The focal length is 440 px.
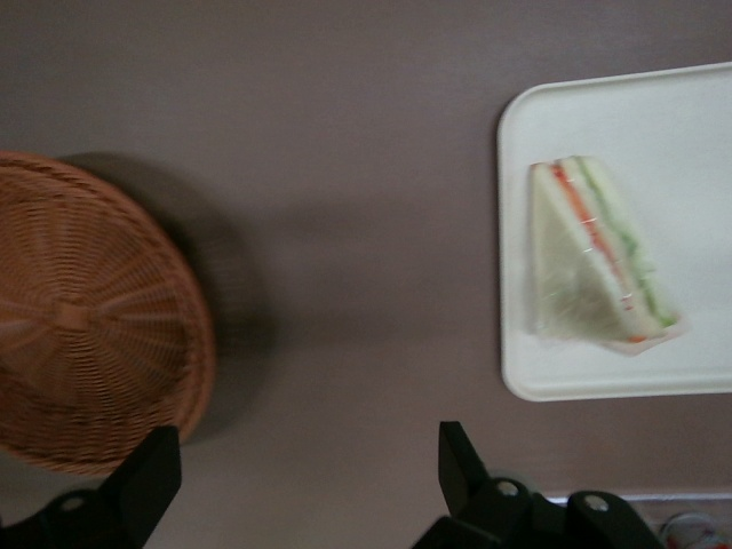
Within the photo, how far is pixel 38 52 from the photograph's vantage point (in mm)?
354

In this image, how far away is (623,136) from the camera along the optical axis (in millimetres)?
335

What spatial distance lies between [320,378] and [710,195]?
0.359m

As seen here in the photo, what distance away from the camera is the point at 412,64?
1.095 feet

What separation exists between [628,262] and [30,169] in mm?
458

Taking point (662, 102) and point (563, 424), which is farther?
point (563, 424)

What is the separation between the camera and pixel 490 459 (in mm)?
435

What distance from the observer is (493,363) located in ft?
1.323

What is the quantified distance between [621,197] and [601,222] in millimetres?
27

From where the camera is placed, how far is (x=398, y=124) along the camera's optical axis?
1.140ft

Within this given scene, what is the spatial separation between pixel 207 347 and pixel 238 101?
0.652 feet

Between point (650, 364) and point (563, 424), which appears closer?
point (650, 364)

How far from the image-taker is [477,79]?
0.333 m

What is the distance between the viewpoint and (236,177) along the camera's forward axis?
14.60 inches

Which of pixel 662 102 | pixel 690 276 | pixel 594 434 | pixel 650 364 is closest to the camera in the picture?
pixel 662 102

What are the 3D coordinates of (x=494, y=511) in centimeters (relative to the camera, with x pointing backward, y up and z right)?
(-9.7, -5.1, 2.8)

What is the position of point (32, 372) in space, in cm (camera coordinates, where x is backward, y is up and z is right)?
(-43.3, -9.0, -33.0)

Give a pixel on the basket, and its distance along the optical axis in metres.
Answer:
(92, 320), 0.406 metres

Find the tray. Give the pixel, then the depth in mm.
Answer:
(698, 126), 328 mm
